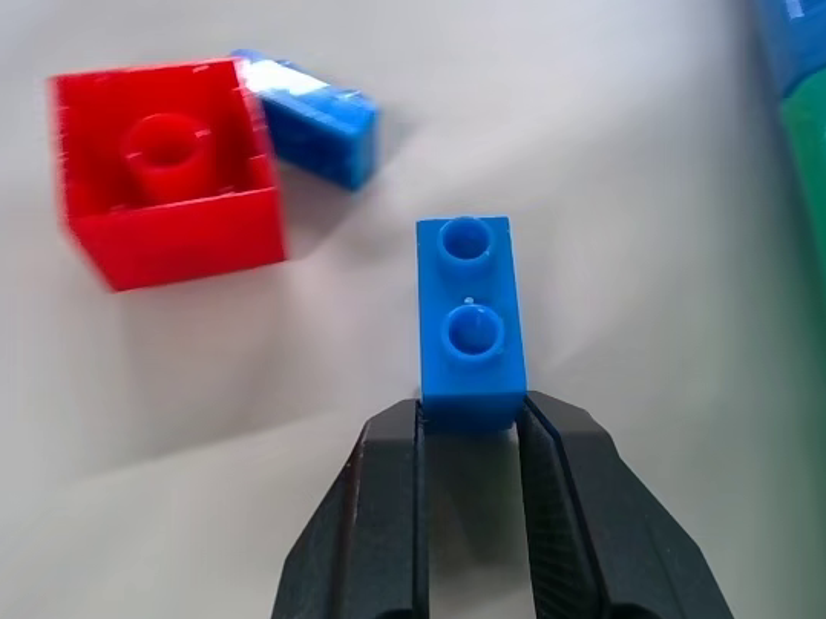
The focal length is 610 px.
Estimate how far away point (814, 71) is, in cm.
10.9
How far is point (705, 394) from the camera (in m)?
0.110
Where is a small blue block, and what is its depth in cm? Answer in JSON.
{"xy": [474, 379], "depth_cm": 9.0}
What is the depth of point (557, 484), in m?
0.073
